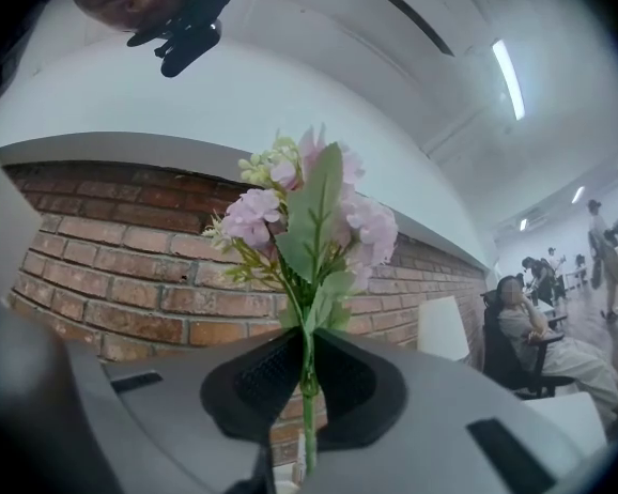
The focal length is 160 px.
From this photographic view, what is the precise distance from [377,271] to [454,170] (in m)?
2.87

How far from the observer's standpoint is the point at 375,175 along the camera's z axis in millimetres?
515

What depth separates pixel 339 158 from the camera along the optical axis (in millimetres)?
95

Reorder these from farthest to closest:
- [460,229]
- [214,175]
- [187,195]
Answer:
[460,229] > [214,175] > [187,195]

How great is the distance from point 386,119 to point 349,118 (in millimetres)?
1024

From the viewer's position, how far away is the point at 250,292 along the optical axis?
0.33m

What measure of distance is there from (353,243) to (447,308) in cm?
45.7

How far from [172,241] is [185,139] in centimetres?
21.2

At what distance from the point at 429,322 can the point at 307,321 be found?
0.45 m

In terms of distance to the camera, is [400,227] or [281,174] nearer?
[281,174]

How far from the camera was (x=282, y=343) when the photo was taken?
82 mm

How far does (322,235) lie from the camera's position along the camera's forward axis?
0.319ft

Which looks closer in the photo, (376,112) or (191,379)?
(191,379)

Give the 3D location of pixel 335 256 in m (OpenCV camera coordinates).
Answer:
(0.016, 0.006, 0.101)

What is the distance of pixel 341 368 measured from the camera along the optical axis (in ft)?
0.23

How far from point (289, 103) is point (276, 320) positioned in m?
0.69

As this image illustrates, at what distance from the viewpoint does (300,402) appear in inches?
10.77

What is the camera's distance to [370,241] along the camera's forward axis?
95 mm

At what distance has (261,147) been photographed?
0.32m

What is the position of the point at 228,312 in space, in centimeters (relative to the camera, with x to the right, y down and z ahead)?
(-16.4, 13.2, 29.4)

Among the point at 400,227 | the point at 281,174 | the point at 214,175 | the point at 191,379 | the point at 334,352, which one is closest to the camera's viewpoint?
the point at 191,379

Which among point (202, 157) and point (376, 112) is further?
point (376, 112)

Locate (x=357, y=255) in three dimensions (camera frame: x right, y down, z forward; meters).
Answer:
(0.031, 0.005, 0.099)
